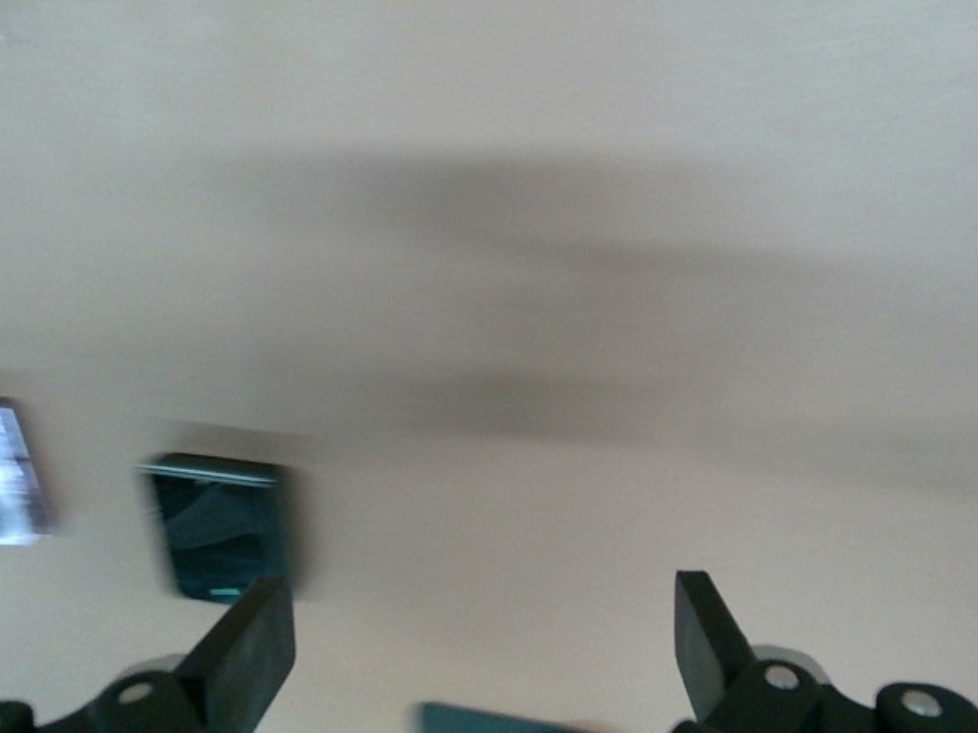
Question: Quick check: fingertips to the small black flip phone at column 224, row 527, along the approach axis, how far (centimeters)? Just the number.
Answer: 17.1

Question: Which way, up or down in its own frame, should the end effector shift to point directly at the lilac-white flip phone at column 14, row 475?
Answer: down

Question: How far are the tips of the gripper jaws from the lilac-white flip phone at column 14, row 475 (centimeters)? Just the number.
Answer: 33.9

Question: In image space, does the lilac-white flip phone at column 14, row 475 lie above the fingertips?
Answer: yes

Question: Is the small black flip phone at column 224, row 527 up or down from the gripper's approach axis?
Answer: down

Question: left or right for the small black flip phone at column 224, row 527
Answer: left

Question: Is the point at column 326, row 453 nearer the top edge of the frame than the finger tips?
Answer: yes

